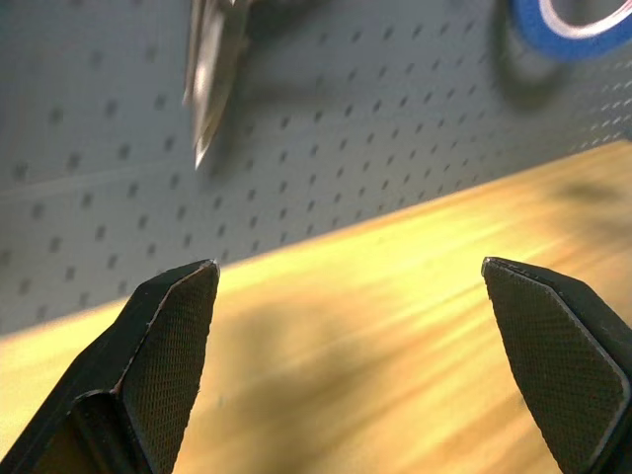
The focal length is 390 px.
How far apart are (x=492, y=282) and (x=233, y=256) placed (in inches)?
8.72

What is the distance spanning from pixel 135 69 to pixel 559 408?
20.9cm

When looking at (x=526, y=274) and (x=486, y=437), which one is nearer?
(x=526, y=274)

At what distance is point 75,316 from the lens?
10.39 inches

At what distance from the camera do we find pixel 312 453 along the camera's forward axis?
21.1 centimetres

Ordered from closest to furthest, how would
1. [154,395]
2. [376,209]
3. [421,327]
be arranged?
[154,395], [421,327], [376,209]

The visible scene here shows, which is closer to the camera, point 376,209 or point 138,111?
point 138,111

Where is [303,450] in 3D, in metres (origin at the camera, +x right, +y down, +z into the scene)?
(-0.005, 0.115, 0.212)

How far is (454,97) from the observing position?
12.01 inches

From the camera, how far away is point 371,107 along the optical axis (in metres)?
0.272

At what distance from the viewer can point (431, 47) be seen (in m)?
0.267

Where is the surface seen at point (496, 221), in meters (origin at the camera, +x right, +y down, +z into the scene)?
(0.176, -0.018, 0.370)

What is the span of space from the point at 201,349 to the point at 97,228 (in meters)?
0.177

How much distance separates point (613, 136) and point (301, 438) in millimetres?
542

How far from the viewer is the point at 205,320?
0.310ft

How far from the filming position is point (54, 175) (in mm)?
202

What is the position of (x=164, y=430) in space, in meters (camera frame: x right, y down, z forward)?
(-0.026, 0.034, 0.069)

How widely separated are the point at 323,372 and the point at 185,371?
0.178 meters

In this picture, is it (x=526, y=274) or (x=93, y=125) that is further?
(x=93, y=125)

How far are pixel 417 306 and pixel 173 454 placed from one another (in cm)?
24.0

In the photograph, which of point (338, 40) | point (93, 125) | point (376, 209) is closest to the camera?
point (93, 125)

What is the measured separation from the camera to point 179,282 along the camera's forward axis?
0.081m

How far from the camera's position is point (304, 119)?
0.827 feet
